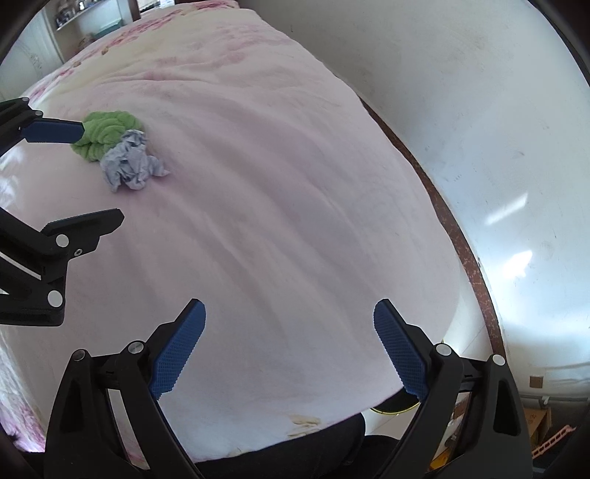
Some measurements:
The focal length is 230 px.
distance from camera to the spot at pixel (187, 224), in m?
0.180 m

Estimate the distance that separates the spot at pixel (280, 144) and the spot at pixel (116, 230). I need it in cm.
17.6 cm

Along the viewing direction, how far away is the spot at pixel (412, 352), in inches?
2.7 in

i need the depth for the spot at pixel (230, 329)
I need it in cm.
15.5 cm

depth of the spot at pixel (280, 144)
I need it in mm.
184 mm

